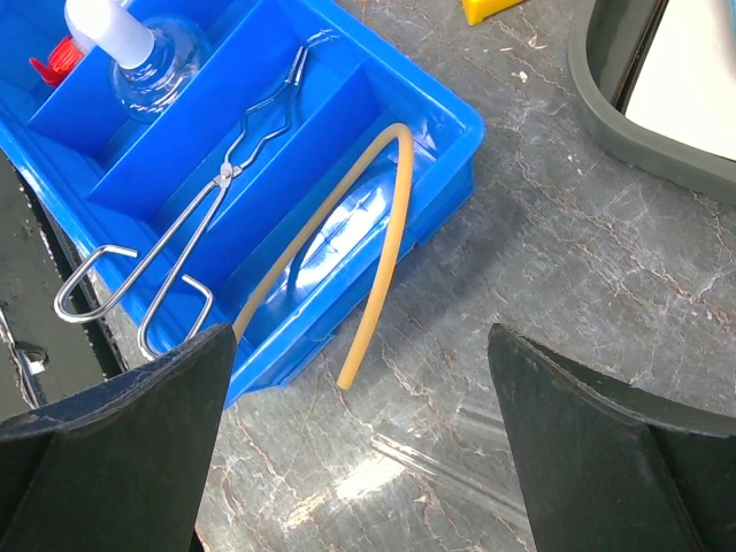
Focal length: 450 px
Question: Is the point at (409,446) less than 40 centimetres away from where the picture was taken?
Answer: yep

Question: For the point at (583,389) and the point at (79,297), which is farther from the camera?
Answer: the point at (79,297)

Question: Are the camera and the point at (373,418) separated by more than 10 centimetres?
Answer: yep

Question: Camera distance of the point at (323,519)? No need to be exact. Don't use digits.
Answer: twenty-nine centimetres

